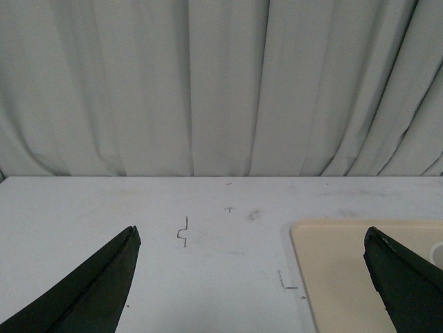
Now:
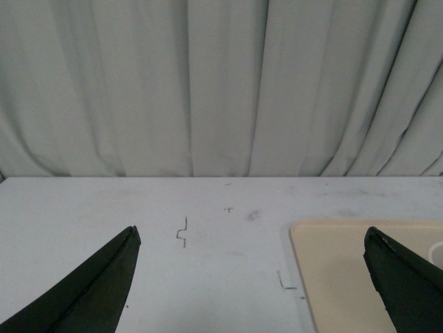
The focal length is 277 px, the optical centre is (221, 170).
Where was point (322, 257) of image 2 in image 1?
[323, 256]
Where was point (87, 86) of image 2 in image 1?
[88, 85]
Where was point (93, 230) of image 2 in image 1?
[94, 230]
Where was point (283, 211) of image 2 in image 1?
[284, 211]
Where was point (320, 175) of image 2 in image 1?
[320, 174]
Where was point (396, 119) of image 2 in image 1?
[397, 119]
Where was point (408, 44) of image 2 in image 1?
[409, 44]
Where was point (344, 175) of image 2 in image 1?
[344, 175]
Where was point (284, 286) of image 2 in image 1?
[285, 285]
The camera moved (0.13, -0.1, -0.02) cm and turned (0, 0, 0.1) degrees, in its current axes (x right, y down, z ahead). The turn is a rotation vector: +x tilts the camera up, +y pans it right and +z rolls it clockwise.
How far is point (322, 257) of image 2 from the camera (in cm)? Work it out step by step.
Same point in image 1: (323, 256)
Lens distortion: small
Corrected for the turn = (323, 256) rotated by (0, 0, -0.1) degrees = (323, 256)
Parallax in x = 323 - 322 = 1 px, too small to triangulate
Estimated depth: about 41.8 cm
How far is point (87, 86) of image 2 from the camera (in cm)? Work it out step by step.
Same point in image 1: (88, 85)
Lens distortion: small
Corrected for the turn = (88, 85) rotated by (0, 0, -0.1) degrees = (88, 85)
Parallax in x = 88 - 87 = 1 px, too small to triangulate
Estimated depth: about 46.3 cm
